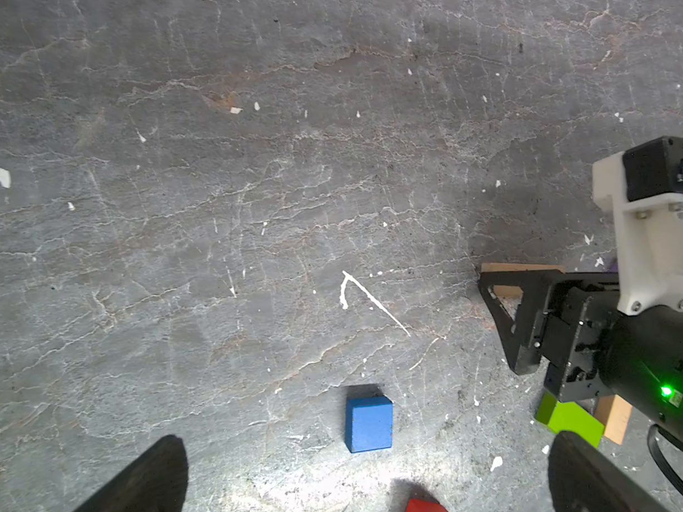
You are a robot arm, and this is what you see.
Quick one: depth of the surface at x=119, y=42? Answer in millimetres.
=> Approximately 237 mm
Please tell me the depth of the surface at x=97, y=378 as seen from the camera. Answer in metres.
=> Approximately 0.229 m
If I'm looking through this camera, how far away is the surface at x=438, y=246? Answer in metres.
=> Approximately 0.293 m
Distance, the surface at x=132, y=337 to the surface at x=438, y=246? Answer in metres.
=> Approximately 0.216 m
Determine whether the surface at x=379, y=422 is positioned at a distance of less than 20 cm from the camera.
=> No
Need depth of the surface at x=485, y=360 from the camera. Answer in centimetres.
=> Approximately 30.2 cm
